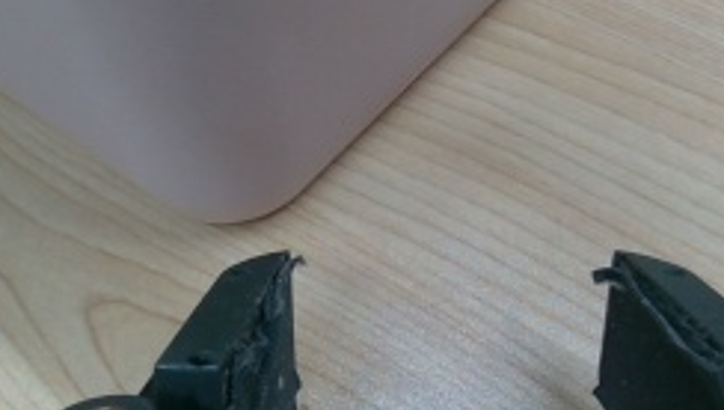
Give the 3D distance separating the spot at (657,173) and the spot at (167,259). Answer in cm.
About 10.8 cm, straight-line.

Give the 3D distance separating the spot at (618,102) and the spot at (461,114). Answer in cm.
About 3.8 cm, straight-line.

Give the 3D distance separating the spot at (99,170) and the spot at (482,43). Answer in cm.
About 9.8 cm, straight-line.

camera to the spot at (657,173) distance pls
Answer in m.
Its depth is about 0.141 m.

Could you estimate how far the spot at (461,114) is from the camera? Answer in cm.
Depth: 15.4 cm.

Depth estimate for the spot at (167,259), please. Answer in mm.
136 mm or so.

